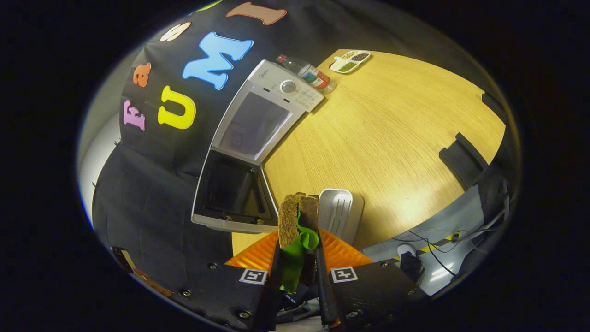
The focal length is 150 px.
What's the camera depth reading for the white microwave at pixel (295, 90)? 13.9 in
What's the spatial distance between the white microwave at pixel (295, 90) and the white ribbed tray at pixel (339, 210)? 14.1 in
how far between the wooden table at pixel (392, 133) and the plastic bottle at pixel (306, 74) 11.8 in
how far apart point (294, 269) and point (308, 121) 17.9 in
The plastic bottle at pixel (306, 74) is how far from the camera? 13.4 in
how far point (327, 255) from point (427, 199) 7.4 in
What's the depth to the white ribbed tray at pixel (339, 210)? 10.9 in
What is the Euclidean distance between point (270, 145) and point (203, 132)? 21.8 in
